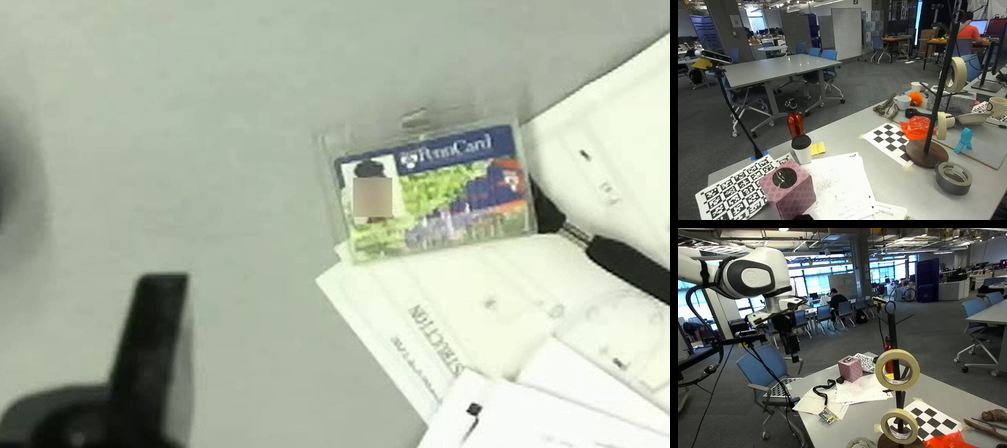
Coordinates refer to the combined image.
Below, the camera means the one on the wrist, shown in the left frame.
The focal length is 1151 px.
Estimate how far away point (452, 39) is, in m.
0.541
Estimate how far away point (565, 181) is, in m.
0.562
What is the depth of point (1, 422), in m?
0.587
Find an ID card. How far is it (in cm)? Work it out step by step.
Pixel: (435, 195)
Edge pixels: (341, 206), (526, 177)
Span in pixels = sqrt((526 - 341)^2 + (206 - 177)^2) = 187 px
Actual span ≈ 8.8 cm
Distance from the camera = focal length * actual span / span in pixels = 1151 * 8.8 / 187 = 54.2 cm
